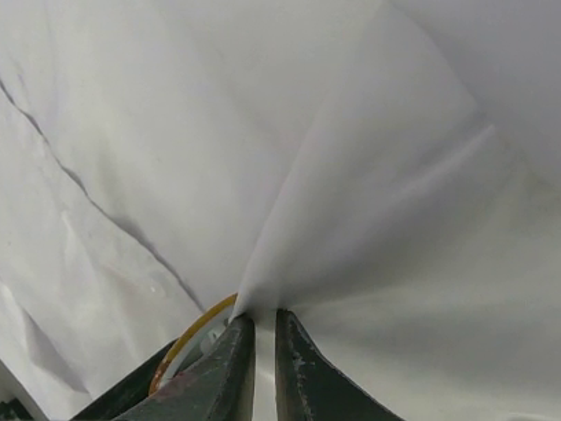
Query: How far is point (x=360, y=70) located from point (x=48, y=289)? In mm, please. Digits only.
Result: 276
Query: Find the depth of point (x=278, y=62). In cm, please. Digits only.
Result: 16.2
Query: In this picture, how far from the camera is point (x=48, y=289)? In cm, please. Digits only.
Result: 34.1
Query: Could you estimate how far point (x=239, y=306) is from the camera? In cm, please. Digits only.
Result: 15.5
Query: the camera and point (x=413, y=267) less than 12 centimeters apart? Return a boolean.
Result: false
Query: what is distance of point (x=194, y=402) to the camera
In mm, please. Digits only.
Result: 83
